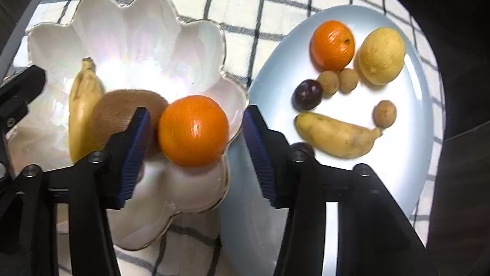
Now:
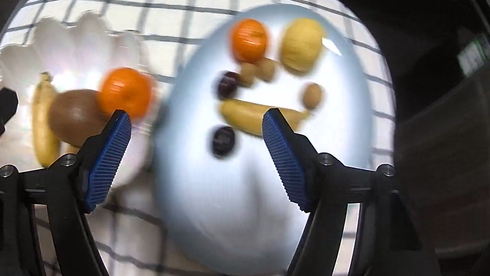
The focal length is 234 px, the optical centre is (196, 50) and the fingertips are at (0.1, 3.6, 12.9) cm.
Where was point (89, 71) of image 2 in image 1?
[145, 63]
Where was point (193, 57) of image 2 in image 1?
[271, 56]
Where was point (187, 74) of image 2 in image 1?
[264, 76]
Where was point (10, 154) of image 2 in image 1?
[39, 154]
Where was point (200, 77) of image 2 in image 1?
[278, 81]
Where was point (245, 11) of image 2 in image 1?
[324, 9]
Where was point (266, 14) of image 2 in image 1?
[349, 16]
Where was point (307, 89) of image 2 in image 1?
[382, 107]
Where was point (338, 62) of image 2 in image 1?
[410, 81]
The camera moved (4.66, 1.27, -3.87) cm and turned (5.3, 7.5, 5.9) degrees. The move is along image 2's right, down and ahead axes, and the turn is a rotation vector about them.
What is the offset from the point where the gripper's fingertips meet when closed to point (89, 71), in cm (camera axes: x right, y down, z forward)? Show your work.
Same point in image 1: (145, 63)
Lens distortion: too large to triangulate
Depth ≈ 24.8 cm
Right of the camera ≈ -12.3 cm
Down from the camera ≈ 2.4 cm
From the fingertips = (right, down, depth) - fingertips = (-12.3, 2.4, 24.8) - (0.1, 3.6, 12.9) = (-12.4, -1.2, 11.9) cm
Between the fingers? no
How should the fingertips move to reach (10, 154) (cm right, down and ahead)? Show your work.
Same point in image 1: (39, 154)
Lens distortion: significant, but it mostly cancels in the depth
Corrected for the turn = (39, 154) rotated by (-5.3, -7.5, -5.9) degrees = (-5, 214)
Disparity in y = 214 - 154 = 60 px
Pixels from centre = 214 - 50 = 164 px
Depth = (focal length × move down - pixels from centre × move ahead) / disparity = (234 × 1.27 - 164 × (-3.87)) / 60 = (297.18 - (-634.68)) / 60 = 931.86 / 60 = 15.5 cm
Right of the camera ≈ -18.0 cm
Down from the camera ≈ 10.0 cm
From the fingertips = (right, down, depth) - fingertips = (-18.0, 10.0, 15.5) - (0.1, 3.6, 12.9) = (-18.1, 6.4, 2.6) cm
Between the fingers? no
